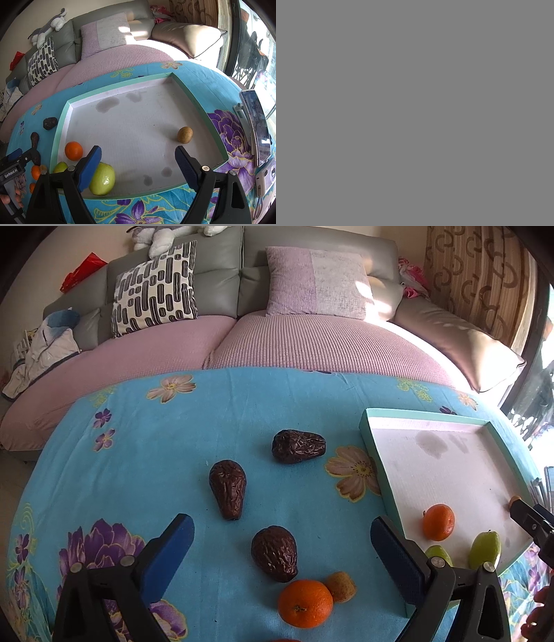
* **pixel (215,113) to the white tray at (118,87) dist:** 22.9 cm.
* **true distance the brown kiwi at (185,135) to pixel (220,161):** 7.8 cm.
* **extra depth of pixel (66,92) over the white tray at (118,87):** 8.6 cm.
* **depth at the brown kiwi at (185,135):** 14.3 cm.
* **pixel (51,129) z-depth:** 23.3 cm.
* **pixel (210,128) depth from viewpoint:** 14.4 cm.
